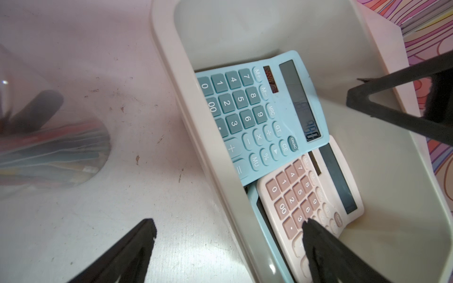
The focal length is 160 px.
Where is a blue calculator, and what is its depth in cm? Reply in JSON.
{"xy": [263, 101], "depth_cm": 18.2}
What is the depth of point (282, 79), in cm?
19.5
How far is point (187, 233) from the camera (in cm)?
20.3
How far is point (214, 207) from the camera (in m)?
0.220
